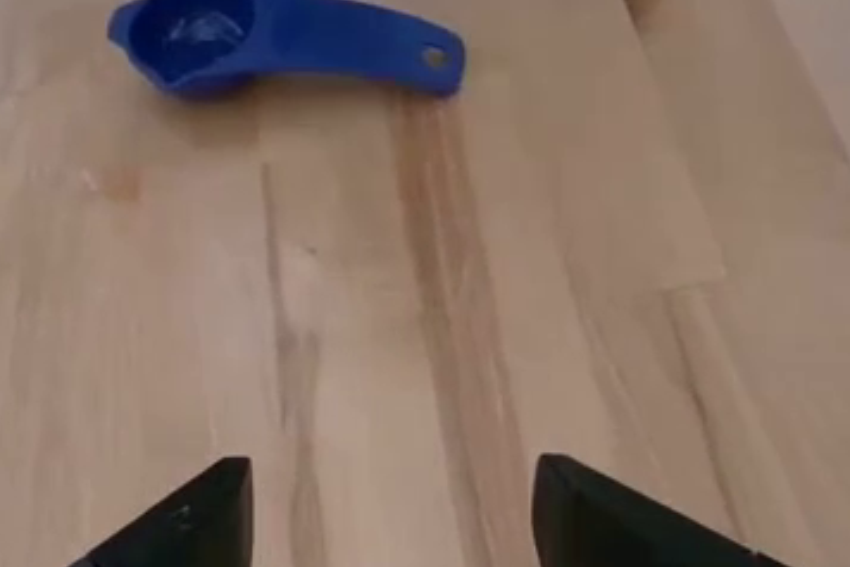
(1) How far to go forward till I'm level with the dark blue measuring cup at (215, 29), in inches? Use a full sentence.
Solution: The dark blue measuring cup at (215, 29) lies ahead of the gripper tips, along the gripper axis, by 8.5 inches.
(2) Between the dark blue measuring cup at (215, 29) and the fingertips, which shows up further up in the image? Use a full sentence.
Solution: In the image, the dark blue measuring cup at (215, 29) appears further up.
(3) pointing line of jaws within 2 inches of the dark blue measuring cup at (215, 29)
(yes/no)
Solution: no
